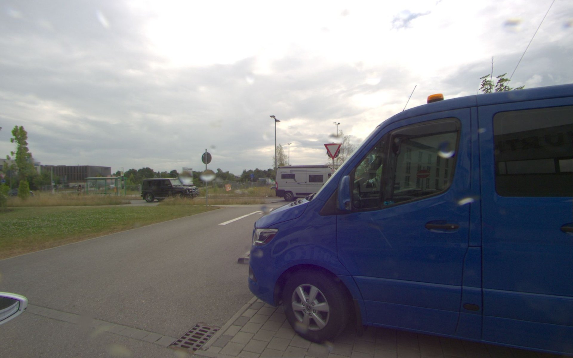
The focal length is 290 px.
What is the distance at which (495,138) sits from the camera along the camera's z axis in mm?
2282

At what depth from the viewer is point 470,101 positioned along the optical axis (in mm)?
2416

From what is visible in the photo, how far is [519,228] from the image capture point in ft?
7.18

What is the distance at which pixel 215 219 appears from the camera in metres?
10.8

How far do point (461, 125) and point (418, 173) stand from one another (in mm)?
488

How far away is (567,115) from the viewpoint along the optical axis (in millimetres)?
2268

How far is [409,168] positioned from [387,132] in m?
0.36

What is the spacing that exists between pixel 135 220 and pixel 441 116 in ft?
34.8

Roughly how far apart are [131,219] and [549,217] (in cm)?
1142

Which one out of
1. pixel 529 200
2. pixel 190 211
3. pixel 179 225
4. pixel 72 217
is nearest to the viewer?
pixel 529 200

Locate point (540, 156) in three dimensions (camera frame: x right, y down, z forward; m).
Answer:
(2.41, -0.26, 2.77)

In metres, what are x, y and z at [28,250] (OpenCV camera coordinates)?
(-5.72, 1.40, 6.49)

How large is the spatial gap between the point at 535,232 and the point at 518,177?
0.45m

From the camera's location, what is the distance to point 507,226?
2220 millimetres

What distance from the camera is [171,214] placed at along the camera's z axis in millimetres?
12319

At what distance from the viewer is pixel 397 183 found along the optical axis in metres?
2.58

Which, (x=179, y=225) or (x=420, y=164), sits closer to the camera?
(x=420, y=164)

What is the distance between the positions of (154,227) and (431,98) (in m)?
8.82

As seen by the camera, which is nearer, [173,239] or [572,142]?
[572,142]

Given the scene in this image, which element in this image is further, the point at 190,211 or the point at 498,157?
the point at 190,211

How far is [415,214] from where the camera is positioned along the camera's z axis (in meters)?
2.47

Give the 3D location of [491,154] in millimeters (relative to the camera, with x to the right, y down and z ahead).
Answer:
(1603, -227, 2291)

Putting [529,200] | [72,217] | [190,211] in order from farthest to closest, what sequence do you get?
[190,211] → [72,217] → [529,200]
